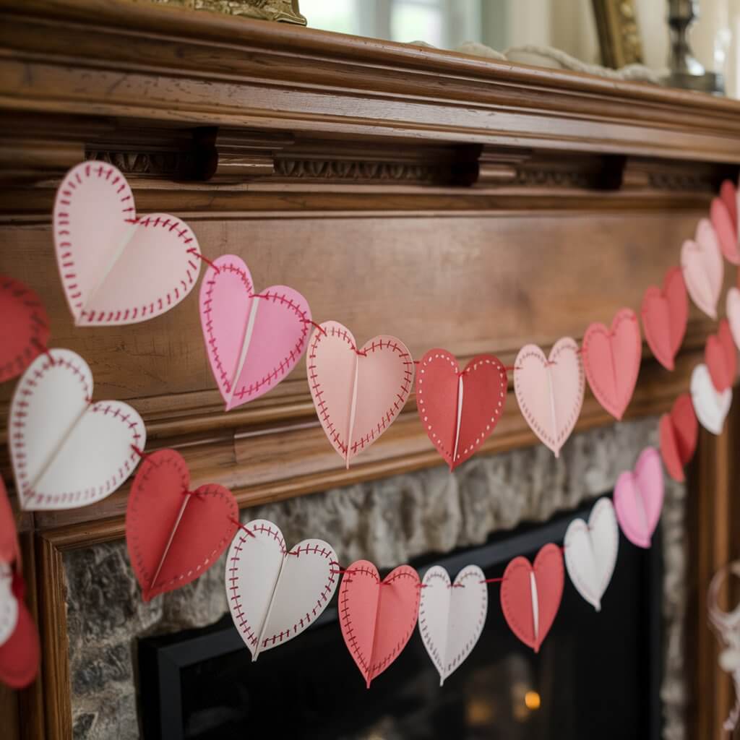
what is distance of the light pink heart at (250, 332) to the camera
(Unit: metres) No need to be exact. 0.81 m
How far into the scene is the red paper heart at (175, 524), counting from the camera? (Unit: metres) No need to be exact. 0.82 m
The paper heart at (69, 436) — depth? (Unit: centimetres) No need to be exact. 75 cm
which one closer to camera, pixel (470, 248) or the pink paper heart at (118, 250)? the pink paper heart at (118, 250)
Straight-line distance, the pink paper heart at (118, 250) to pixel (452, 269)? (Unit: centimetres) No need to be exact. 36 cm
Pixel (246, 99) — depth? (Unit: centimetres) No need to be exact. 82 cm
